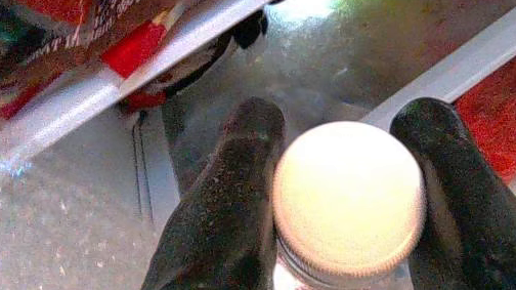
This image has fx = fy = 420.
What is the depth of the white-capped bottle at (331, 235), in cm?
7.4
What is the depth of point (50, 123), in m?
0.152
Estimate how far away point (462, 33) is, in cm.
29.9
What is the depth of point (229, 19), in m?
0.153
